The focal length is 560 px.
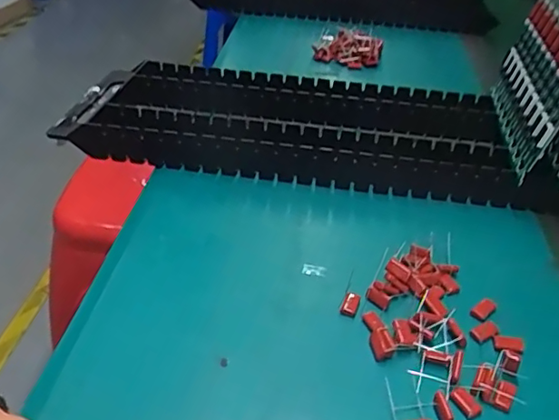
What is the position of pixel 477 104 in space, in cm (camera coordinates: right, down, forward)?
(18.0, -9.6, 50.5)

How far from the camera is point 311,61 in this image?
2.203 feet

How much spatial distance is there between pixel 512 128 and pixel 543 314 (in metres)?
0.175

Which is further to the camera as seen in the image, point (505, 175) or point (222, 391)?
point (505, 175)

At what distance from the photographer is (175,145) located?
17.54 inches

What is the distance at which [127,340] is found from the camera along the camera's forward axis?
322 millimetres

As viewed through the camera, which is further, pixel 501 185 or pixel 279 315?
pixel 501 185

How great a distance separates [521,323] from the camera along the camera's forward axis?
328mm

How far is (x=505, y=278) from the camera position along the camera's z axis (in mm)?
358

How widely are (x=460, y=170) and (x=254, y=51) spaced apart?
431 millimetres

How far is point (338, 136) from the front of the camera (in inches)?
18.15

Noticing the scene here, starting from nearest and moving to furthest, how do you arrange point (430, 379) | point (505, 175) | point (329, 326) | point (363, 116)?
point (430, 379) → point (329, 326) → point (505, 175) → point (363, 116)

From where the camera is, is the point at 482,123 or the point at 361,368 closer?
the point at 361,368

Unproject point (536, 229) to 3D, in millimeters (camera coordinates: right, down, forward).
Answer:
(188, 14, 404)

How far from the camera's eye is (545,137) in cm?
39.4

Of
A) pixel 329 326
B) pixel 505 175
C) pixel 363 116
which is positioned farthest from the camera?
pixel 363 116

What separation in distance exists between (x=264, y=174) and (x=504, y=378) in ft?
0.770

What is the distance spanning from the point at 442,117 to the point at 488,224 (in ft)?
0.431

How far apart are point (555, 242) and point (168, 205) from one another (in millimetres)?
284

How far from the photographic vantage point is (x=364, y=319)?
0.330 meters

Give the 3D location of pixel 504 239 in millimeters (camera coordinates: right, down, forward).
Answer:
(159, 21, 393)

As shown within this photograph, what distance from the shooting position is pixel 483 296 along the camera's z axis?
344 millimetres

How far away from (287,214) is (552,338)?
20.1 cm
